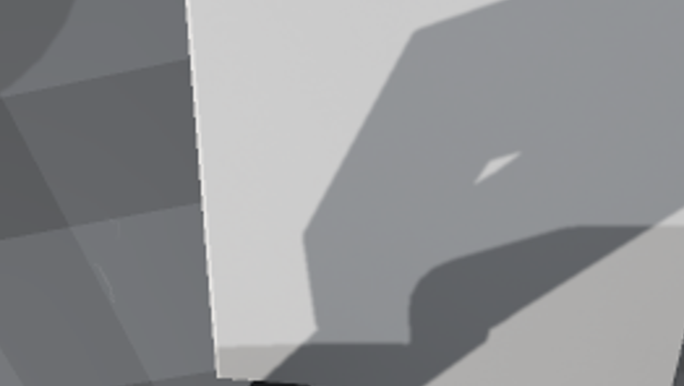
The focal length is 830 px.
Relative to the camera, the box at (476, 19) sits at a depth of 3.6 inches.
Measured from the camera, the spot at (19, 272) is 6.0 inches away.
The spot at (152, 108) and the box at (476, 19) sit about 2.3 inches from each other.
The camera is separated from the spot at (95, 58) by 5.1 inches.
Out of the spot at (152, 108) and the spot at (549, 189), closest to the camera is the spot at (549, 189).
